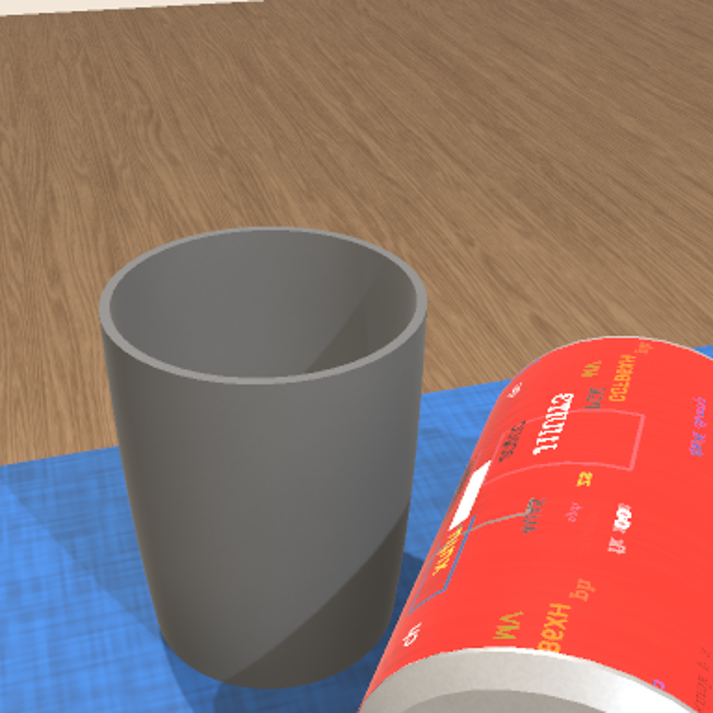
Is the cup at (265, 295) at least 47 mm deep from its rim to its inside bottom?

Yes.

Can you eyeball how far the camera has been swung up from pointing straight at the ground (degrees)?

58

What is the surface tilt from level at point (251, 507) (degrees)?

88

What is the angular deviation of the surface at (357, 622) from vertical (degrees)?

5

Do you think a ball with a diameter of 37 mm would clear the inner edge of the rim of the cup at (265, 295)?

Yes.

